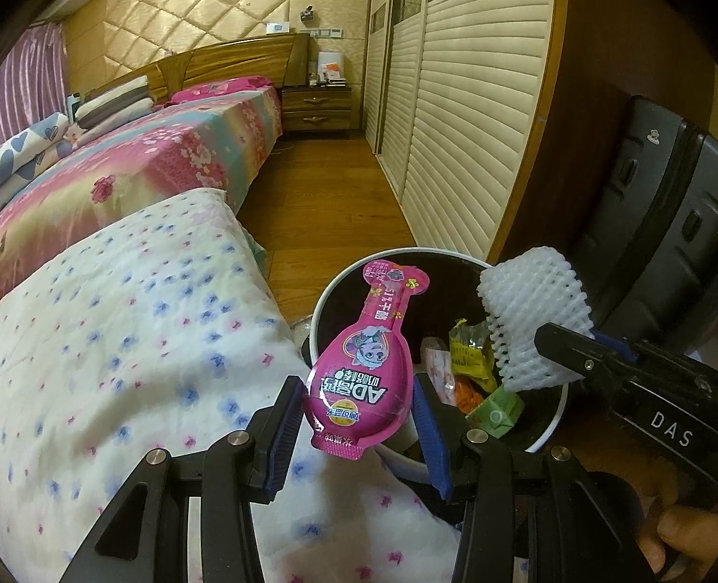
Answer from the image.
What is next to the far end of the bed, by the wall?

A wooden nightstand with drawers is next to the head of the bed.

Estimate the distance that separates the wooden floor located at (335, 197) and the bedside cabinet located at (318, 105). Report lengths in cm. Use a full sentence.

From the wooden floor located at (335, 197) to the bedside cabinet located at (318, 105) it is 126.3 centimetres.

For this image, determine the depth of the pink snack wrapper located at (368, 362). Report lengths in cm. Use a full sentence.

From the lens, the pink snack wrapper located at (368, 362) is about 11.0 centimetres away.

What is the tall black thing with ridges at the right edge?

a suitcase

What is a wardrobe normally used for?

It is used for storing clothes.

Roughly how far is the pink floral cover located at (165, 150) from the slatted wardrobe located at (457, 126) in the actual scene? Report lengths in cm. Use a full sentence.

A string stretched from the pink floral cover located at (165, 150) to the slatted wardrobe located at (457, 126) would measure 76.8 centimetres.

Along the viewing direction, how far away is the bedside cabinet located at (318, 105)? Report lengths in cm. Use a full sentence.

In this image, the depth of the bedside cabinet located at (318, 105) is roughly 203.5 centimetres.

